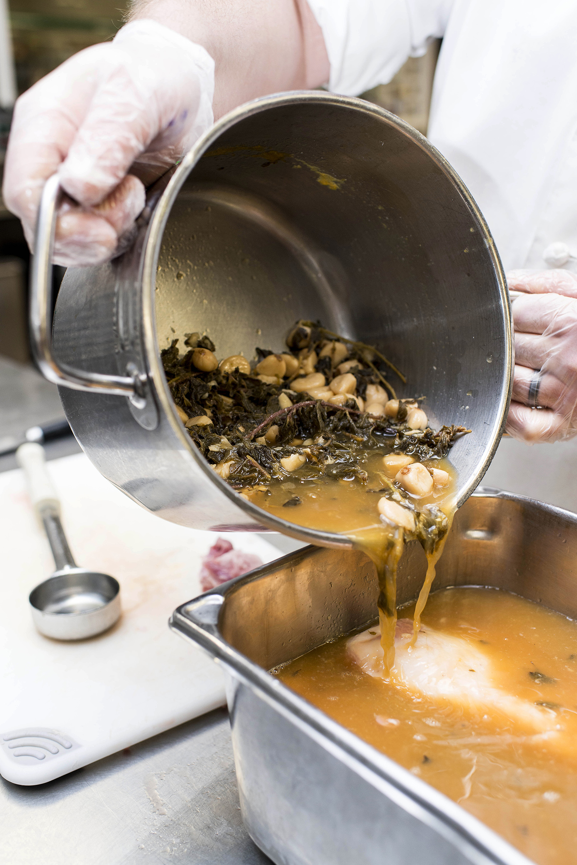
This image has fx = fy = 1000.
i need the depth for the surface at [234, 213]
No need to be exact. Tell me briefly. Close to 76 cm.
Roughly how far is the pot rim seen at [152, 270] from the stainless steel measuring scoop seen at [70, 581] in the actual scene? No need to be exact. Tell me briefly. 33 cm
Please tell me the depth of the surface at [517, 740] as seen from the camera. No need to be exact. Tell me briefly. 61 cm.
